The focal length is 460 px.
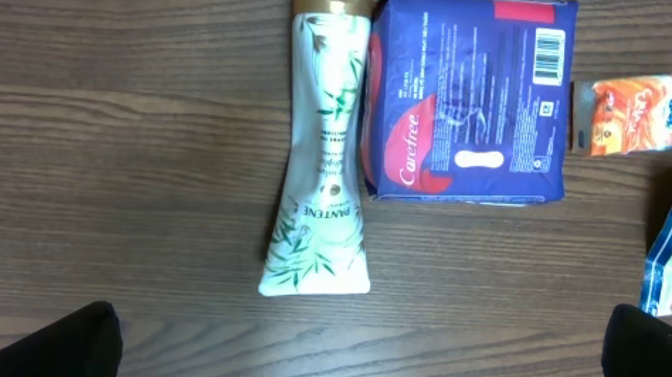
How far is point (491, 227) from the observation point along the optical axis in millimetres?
338

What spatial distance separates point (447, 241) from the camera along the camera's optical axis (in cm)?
33.9

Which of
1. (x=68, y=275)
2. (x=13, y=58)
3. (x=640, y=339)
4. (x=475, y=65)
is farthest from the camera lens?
(x=68, y=275)

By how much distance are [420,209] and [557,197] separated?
0.093 meters

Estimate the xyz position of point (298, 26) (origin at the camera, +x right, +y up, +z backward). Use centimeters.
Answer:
(-2.2, 9.6, -26.8)

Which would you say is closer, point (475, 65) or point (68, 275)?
point (475, 65)

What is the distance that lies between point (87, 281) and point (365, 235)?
7.77 inches

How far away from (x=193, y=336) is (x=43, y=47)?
0.724 ft

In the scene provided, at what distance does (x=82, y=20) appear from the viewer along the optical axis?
29.7 cm

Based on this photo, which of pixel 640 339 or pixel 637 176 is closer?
pixel 640 339

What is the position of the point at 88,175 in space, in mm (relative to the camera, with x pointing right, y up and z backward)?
(-167, 9, -317)

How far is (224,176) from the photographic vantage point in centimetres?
32.1

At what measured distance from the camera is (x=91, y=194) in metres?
0.319

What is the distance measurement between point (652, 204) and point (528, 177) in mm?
143

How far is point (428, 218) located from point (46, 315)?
27.9 centimetres

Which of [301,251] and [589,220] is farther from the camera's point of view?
[589,220]

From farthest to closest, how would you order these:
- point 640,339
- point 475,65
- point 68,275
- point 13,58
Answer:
point 68,275 > point 13,58 > point 475,65 > point 640,339

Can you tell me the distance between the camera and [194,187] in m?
0.322

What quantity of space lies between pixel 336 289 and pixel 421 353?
9.2 cm

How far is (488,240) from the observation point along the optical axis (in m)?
0.340

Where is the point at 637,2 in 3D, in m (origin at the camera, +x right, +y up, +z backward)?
(0.215, 0.133, -0.311)

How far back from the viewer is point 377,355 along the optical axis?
35.3 cm

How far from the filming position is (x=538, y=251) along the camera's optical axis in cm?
34.4
